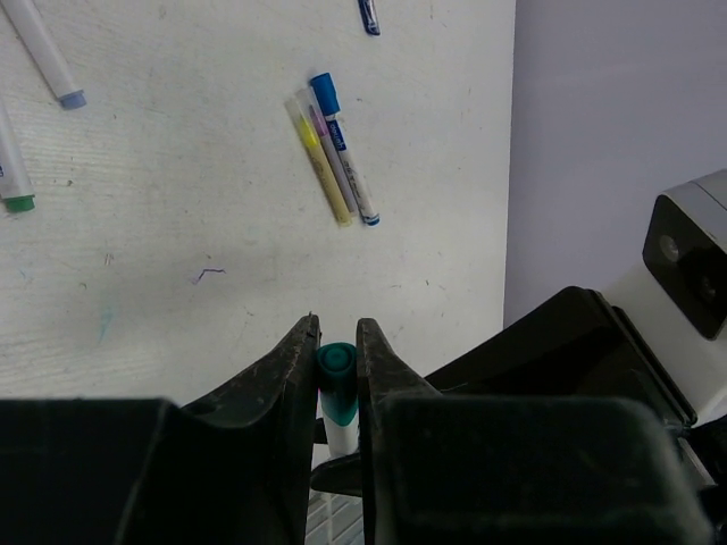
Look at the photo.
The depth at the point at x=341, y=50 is 39 centimetres.
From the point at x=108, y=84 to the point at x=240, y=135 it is 9 centimetres.
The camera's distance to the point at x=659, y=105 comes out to 65 centimetres.
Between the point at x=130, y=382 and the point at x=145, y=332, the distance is 3 centimetres.
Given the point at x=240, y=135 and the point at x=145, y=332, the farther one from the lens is the point at x=240, y=135.
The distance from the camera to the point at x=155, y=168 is 27 centimetres.
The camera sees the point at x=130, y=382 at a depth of 27 centimetres.
